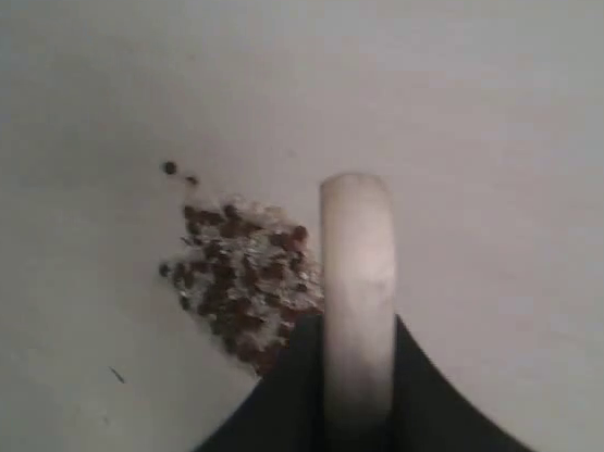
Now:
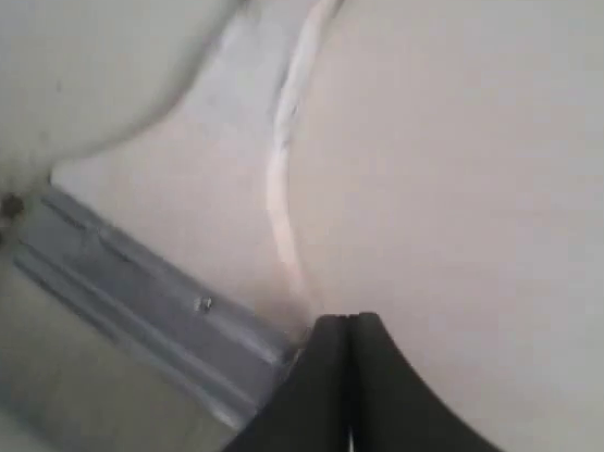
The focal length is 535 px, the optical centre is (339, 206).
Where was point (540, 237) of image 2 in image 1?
out of view
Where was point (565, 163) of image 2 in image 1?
out of view
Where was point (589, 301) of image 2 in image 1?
out of view
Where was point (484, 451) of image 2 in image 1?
on the gripper
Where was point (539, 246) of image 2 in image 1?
out of view
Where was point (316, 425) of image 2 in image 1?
on the gripper
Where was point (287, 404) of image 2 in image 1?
on the gripper
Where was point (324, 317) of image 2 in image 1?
on the gripper
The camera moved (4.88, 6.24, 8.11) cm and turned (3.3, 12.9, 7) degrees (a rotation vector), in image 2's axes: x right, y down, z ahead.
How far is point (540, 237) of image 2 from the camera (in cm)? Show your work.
Same point in image 1: out of view, so can't triangulate
Depth by eye ≈ 13.5 cm
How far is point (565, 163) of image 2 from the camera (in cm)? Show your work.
Same point in image 1: out of view, so can't triangulate
Depth by eye ≈ 13.2 cm
